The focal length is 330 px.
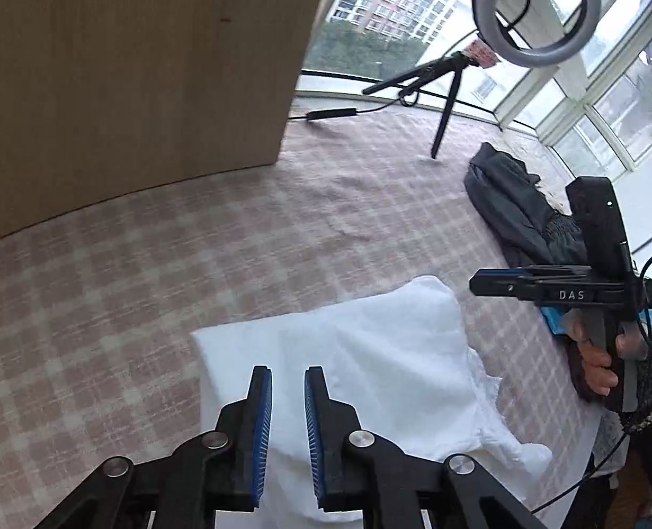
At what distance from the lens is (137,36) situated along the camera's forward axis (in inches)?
5.82

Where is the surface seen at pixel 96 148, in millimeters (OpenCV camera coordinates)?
(-167, -91, 189)

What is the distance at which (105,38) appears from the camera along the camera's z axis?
0.436 feet

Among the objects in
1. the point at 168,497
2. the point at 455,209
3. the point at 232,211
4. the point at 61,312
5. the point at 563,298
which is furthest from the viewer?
the point at 455,209

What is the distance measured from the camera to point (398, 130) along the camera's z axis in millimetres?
500

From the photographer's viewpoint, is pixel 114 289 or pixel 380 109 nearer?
pixel 114 289

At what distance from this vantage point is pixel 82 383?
157 mm

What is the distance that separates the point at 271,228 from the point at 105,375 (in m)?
0.183

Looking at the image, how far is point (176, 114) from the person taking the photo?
216 mm

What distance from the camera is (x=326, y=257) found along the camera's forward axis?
0.295 m

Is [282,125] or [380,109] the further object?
[380,109]

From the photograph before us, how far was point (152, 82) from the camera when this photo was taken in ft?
0.599

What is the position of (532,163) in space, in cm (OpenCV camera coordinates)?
(68.8, -34.0, 89.0)

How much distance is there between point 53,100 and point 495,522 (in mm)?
284

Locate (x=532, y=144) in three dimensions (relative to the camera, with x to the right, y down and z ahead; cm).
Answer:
(85.7, -50.0, 108.5)

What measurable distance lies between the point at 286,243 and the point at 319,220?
0.048 meters

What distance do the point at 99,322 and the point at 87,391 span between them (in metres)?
0.049

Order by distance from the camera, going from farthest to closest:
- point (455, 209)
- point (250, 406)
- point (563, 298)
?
1. point (455, 209)
2. point (563, 298)
3. point (250, 406)

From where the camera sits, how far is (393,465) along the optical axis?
0.063 m

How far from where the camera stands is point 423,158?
19.11 inches

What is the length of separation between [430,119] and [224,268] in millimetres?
549

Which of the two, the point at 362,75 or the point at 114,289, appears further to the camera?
the point at 362,75

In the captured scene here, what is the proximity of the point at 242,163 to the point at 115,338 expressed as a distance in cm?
20.0
